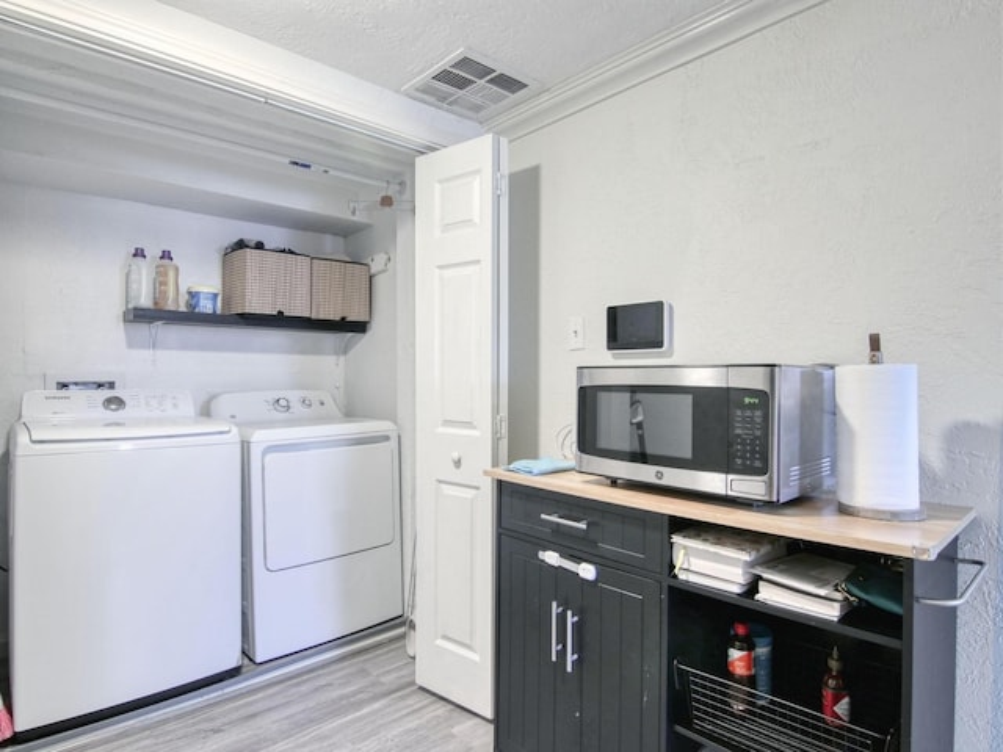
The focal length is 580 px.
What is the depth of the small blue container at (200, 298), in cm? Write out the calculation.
Endpoints: (185, 299), (219, 299)
Actual size ≈ 15.6 cm
Size in pixels = 219 - 185 = 34 px
Distance = focal length · actual size / size in pixels = 580 · 15.6 / 34 = 266.1 cm
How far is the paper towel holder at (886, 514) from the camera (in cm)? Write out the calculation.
Endpoints: (837, 509), (924, 516)
Actual size ≈ 17.8 cm
Size in pixels = √((924 - 837)² + (516 - 509)²) = 87 px
Distance = focal length · actual size / size in pixels = 580 · 17.8 / 87 = 118.7 cm
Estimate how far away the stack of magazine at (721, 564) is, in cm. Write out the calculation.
Endpoints: (671, 535), (785, 552)
Actual size ≈ 26.1 cm
Size in pixels = √((785 - 671)² + (552 - 535)²) = 115 px
Distance = focal length · actual size / size in pixels = 580 · 26.1 / 115 = 131.6 cm
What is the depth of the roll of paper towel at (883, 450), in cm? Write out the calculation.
Endpoints: (877, 364), (878, 518)
Actual size ≈ 31.9 cm
Size in pixels = √((878 - 877)² + (518 - 364)²) = 154 px
Distance = focal length · actual size / size in pixels = 580 · 31.9 / 154 = 120.1 cm
